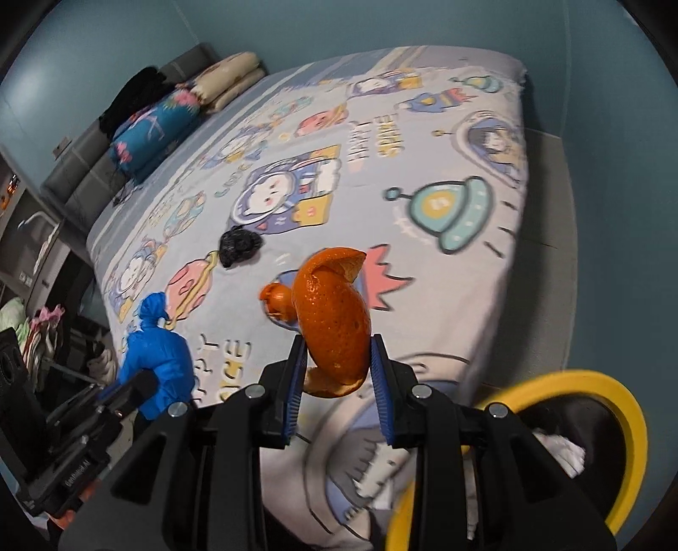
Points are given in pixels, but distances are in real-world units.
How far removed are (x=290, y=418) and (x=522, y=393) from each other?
7.46 inches

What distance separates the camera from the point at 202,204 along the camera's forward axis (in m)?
0.638

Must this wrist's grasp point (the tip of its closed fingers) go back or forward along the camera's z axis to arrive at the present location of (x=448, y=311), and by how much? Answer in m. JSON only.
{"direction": "forward", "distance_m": 0.154}

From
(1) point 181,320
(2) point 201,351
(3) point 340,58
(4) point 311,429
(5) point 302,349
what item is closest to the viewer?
(5) point 302,349

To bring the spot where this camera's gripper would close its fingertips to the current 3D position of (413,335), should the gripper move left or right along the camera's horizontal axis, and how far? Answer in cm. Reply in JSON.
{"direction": "right", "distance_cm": 8.4}

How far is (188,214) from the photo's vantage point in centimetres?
64.5

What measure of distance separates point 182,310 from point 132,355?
0.350 meters

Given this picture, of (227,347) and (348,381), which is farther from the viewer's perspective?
(227,347)

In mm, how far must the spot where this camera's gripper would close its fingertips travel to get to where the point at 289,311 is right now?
214

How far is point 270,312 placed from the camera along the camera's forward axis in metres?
0.354

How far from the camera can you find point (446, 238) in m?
0.330

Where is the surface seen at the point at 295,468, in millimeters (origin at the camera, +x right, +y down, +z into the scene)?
(-50, 220, 235)

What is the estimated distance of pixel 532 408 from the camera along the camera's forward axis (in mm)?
157

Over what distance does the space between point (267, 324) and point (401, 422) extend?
1.041ft

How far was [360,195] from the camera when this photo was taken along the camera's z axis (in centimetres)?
42.7

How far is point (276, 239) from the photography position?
0.445 metres

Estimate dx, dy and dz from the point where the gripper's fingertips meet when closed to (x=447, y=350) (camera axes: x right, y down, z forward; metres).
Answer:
(0.119, 0.046, 0.133)

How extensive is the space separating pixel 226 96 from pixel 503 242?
1.861m

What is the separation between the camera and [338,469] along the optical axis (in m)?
0.222

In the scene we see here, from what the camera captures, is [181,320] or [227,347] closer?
[227,347]

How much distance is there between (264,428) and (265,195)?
539 millimetres

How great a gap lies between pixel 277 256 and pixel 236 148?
594 millimetres

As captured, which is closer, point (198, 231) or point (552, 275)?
point (198, 231)

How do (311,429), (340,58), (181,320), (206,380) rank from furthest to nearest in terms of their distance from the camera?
(340,58), (181,320), (206,380), (311,429)

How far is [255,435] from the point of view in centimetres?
6.2

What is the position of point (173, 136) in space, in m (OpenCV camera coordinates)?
(-1.004, -0.843, 1.173)

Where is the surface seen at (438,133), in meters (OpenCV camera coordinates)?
(0.206, -0.293, 0.452)
